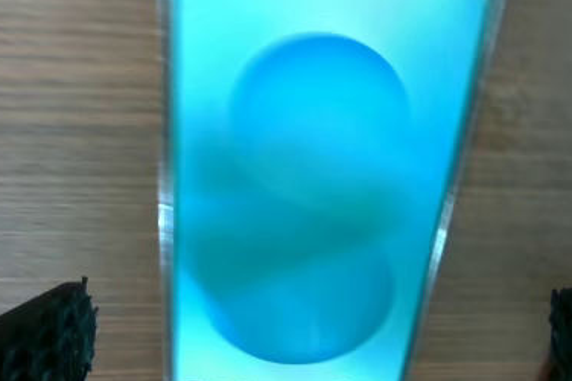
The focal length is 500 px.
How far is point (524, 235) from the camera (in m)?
0.143
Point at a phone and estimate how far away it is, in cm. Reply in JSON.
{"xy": [329, 8], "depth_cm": 10.4}
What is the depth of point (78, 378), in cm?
9.1
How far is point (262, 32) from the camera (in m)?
0.105
